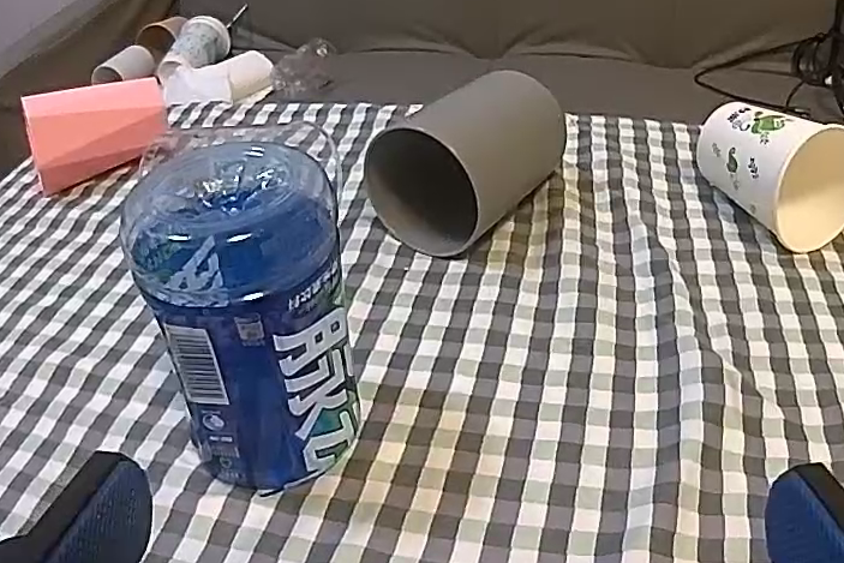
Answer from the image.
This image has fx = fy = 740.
**With respect to the camera, is the blue soda bottle at <232, 240> moved farther or closer when it's brought to the grey cup at <485, 171>?**
farther

**Please say which way the blue soda bottle at <232, 240> must be moved horizontally for it to be centred in this photo.**
right

**Compared with 3cm, is the grey cup at <485, 171> wider?**
Yes.

